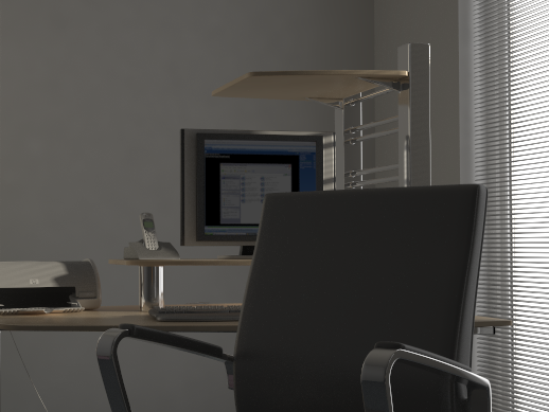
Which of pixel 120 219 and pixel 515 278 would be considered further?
pixel 120 219

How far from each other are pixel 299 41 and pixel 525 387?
203cm

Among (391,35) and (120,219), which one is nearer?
(120,219)

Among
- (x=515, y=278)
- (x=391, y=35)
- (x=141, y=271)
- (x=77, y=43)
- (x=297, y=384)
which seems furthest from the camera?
(x=391, y=35)

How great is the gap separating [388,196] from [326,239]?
0.15m

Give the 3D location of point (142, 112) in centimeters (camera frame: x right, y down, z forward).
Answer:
(-65, -46, 457)

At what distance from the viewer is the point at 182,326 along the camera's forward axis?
2358 millimetres

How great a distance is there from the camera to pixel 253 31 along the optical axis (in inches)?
189

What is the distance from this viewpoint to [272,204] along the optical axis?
2.02m

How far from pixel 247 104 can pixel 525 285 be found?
5.42 feet

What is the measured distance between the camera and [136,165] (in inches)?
179

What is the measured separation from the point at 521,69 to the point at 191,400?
2.17 metres

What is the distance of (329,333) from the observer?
1.82 meters

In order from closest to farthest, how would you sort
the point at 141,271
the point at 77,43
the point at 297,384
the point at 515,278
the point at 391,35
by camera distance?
the point at 297,384, the point at 141,271, the point at 515,278, the point at 77,43, the point at 391,35

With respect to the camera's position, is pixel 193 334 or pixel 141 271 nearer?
pixel 141 271

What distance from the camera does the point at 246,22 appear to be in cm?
479

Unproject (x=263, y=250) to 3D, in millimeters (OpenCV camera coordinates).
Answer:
(-24, 94, 1991)

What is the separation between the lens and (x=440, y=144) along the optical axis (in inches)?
174

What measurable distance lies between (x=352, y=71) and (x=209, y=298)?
2.01m

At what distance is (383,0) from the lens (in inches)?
196

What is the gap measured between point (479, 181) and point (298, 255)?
99.8 inches

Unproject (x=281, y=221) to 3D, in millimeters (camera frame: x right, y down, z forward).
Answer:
(14, 34, 1993)

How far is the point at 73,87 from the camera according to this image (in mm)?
4452
